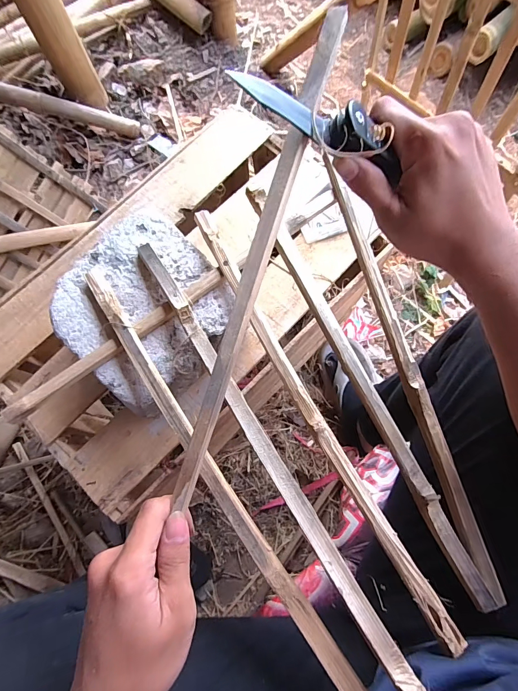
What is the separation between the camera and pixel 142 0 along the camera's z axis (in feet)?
3.961

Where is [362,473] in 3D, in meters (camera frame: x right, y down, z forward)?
(0.175, 0.219, 0.568)

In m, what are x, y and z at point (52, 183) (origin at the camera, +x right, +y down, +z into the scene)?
(-0.449, -0.344, 0.792)

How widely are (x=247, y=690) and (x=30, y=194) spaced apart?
36.91 inches

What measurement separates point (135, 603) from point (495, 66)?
88.8 cm

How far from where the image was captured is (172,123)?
3.592ft

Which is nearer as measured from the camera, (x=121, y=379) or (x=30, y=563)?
(x=121, y=379)

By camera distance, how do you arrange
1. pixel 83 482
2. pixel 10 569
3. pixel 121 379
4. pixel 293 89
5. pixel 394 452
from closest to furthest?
pixel 394 452, pixel 121 379, pixel 83 482, pixel 10 569, pixel 293 89

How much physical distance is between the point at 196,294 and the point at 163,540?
271mm

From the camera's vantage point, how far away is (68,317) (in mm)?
410

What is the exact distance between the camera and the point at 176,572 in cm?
21.1

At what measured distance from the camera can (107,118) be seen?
1.049 m

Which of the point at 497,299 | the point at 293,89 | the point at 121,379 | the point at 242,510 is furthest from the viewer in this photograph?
the point at 293,89

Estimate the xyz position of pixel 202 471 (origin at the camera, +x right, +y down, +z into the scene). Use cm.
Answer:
(-5.5, 12.6, 33.0)

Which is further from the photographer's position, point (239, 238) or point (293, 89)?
point (293, 89)

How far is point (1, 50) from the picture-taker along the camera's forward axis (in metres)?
0.998

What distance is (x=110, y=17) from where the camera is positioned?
1158 millimetres

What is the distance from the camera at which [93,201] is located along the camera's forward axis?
824 mm

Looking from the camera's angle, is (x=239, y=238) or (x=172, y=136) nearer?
(x=239, y=238)

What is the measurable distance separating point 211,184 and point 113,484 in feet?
1.543

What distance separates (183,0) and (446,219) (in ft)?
4.482

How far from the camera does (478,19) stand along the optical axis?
62.5cm

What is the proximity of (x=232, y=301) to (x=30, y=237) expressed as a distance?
1.992ft
